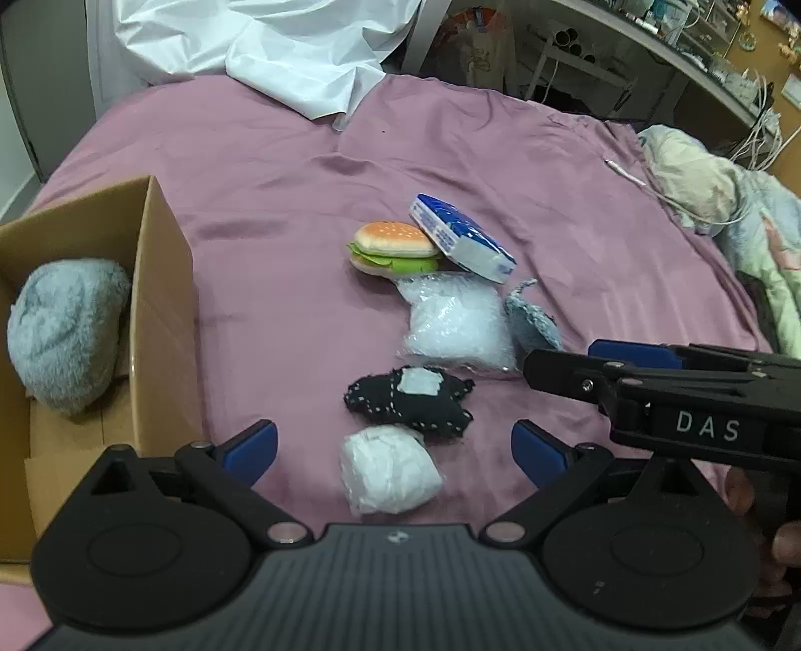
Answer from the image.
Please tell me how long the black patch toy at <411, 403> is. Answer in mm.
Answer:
It comes to about 65 millimeters.
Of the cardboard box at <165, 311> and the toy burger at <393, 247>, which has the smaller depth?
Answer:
Pretty sure it's the cardboard box.
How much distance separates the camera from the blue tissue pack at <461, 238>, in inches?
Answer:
I'd estimate 8.2 inches.
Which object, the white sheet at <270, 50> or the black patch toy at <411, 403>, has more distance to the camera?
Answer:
The more distant is the white sheet.
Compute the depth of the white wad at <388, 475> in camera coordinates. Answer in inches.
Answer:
Depth: 6.2 inches.
